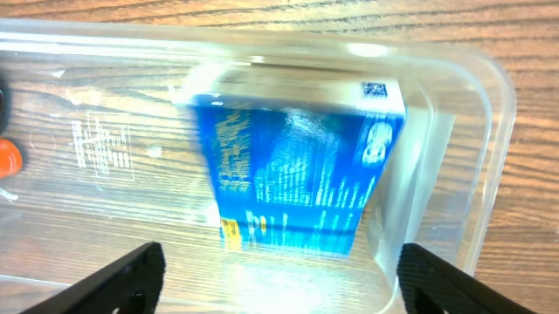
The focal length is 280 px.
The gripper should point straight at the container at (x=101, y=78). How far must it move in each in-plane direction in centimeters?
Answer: left 12.0 cm, up 3.9 cm
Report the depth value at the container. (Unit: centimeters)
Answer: 19.1 cm
